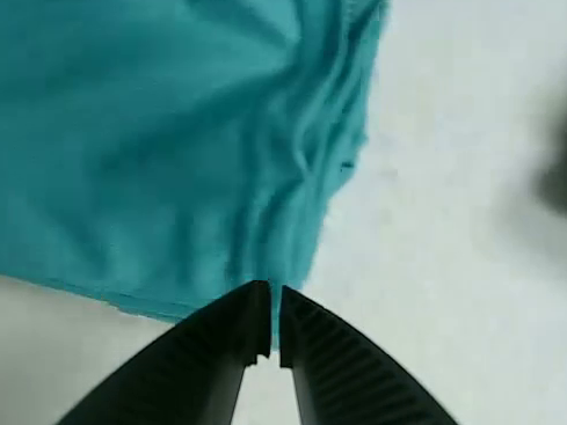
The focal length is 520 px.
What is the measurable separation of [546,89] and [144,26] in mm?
158

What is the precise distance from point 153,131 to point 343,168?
0.240 feet

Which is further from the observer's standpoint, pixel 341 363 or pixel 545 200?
pixel 545 200

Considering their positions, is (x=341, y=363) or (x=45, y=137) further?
(x=45, y=137)

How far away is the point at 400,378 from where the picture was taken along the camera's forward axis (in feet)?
0.316

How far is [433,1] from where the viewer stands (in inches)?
8.12

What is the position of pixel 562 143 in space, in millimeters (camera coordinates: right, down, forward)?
(112, -28, 207)

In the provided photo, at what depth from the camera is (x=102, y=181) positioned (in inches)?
7.69

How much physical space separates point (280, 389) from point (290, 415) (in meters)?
0.011

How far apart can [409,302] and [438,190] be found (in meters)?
0.046

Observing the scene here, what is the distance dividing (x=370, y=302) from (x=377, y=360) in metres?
0.104

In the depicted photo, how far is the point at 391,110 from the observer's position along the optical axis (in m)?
0.205

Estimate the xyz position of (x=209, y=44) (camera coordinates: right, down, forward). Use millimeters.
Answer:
(-28, -63, 198)

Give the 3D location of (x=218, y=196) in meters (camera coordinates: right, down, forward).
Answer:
(-0.024, -0.006, 0.195)

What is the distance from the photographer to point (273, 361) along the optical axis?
20.4 centimetres

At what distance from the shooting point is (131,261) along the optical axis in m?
0.193

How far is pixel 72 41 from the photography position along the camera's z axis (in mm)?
198

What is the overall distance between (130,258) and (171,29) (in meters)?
0.086

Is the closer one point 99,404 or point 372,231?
point 99,404

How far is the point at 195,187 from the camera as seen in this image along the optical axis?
0.196 metres

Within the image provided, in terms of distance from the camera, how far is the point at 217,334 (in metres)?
0.113
